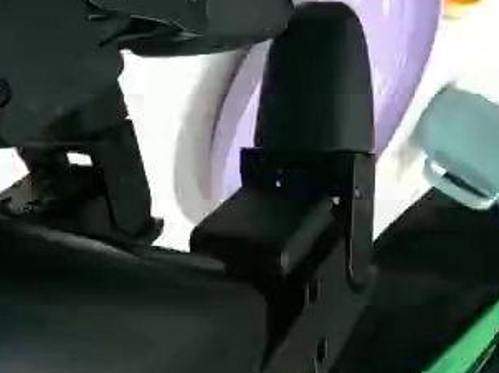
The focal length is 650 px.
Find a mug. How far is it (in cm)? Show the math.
Pixel: (478, 149)
Endpoints: (451, 197), (498, 104)
Size in the image = sqrt((498 - 451)^2 + (197 - 104)^2) = 104 px
True size ≈ 9.3 cm
Depth = focal length * true size / size in the image = 650 * 9.3 / 104 = 58.1 cm
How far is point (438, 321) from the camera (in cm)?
97.4
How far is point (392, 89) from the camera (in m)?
0.447
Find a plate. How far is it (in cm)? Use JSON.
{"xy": [384, 23], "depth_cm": 40.0}
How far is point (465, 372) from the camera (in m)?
1.059
